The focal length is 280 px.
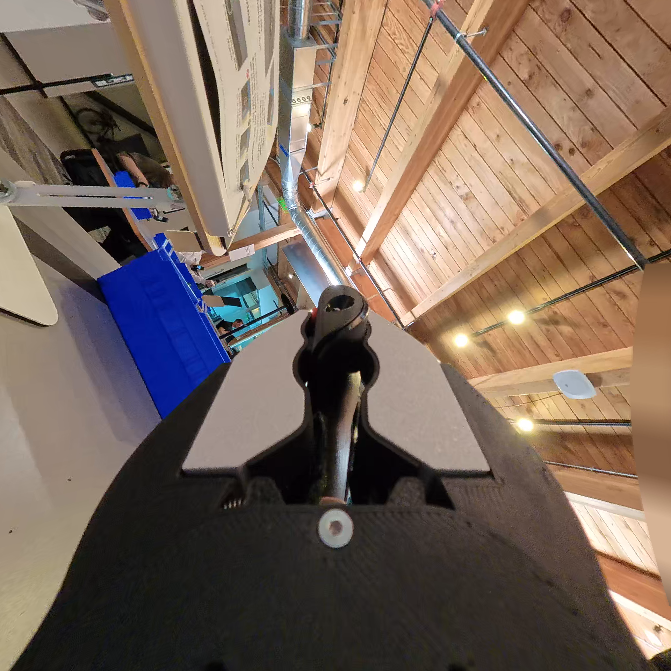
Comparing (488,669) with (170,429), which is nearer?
(488,669)

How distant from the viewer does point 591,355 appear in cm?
242.2

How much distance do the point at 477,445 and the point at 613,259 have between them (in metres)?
2.862

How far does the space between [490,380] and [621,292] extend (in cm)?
161.7

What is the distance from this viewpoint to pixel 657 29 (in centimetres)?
145.9

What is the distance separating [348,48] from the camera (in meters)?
2.732

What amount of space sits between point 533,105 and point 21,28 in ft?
15.869

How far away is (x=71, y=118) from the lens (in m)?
4.789

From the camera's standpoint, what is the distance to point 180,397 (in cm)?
37.7

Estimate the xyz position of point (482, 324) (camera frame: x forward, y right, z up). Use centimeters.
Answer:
(336.3, 176.0, 13.6)

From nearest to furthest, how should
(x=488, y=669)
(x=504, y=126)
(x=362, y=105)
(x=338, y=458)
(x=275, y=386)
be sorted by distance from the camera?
(x=488, y=669), (x=275, y=386), (x=338, y=458), (x=504, y=126), (x=362, y=105)

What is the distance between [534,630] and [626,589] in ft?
16.120

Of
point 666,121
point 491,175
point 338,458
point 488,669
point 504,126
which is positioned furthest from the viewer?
point 491,175

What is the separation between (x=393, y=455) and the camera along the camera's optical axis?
66 mm

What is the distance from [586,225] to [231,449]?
2890 millimetres

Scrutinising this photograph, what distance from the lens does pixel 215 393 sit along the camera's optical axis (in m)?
0.081

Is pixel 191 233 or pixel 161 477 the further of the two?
pixel 191 233

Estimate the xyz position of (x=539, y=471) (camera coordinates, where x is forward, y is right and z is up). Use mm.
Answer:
(62, 45, -30)

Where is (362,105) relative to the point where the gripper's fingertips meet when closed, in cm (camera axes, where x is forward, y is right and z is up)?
(322.3, 32.7, 274.1)

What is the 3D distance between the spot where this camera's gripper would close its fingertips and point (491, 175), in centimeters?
306.4

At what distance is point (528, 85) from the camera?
6.555ft

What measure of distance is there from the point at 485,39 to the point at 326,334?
2.841 m

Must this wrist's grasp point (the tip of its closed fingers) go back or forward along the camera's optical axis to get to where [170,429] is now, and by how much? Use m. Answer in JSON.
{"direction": "back", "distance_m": 0.072}

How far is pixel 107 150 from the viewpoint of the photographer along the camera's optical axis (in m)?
2.365

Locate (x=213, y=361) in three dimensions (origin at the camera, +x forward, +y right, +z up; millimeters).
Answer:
(391, -170, -37)

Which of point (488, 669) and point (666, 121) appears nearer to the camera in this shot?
point (488, 669)

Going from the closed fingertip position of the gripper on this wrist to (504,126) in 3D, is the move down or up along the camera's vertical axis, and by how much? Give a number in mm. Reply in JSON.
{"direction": "up", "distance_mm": 1648}
